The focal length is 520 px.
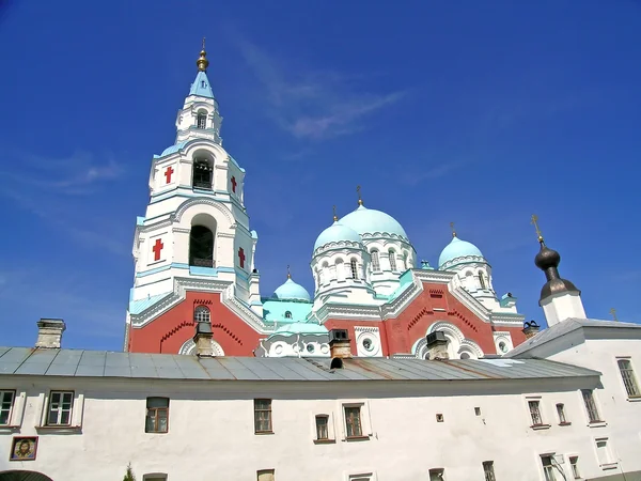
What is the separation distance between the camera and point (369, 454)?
1241cm

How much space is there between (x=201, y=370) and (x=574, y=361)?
12.7 meters

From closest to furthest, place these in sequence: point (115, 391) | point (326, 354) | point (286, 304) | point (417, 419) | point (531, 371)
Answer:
point (115, 391) → point (417, 419) → point (531, 371) → point (326, 354) → point (286, 304)

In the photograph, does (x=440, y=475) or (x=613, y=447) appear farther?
(x=613, y=447)

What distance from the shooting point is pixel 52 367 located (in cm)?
1153

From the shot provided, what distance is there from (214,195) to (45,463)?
61.0 ft

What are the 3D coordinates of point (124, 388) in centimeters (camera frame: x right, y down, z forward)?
(-425, 321, 1122)

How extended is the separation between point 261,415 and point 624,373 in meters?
12.8

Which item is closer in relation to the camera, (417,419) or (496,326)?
(417,419)

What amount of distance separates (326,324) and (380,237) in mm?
10433

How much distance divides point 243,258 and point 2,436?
1759 cm

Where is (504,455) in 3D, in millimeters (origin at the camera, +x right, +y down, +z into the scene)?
(4893, 5716, 13750)

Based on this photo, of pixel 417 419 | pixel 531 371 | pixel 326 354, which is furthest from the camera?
pixel 326 354

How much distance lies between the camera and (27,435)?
1012 centimetres

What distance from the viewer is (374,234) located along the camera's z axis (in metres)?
35.4

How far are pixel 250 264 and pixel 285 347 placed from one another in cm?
580

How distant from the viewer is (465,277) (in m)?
37.8

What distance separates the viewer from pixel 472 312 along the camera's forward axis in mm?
29469

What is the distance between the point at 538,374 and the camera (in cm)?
1573

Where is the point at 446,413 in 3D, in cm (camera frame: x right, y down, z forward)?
(333, 457, 1373)

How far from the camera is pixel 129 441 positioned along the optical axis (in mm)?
10711

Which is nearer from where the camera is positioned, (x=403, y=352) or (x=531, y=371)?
(x=531, y=371)

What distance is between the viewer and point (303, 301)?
30828 mm
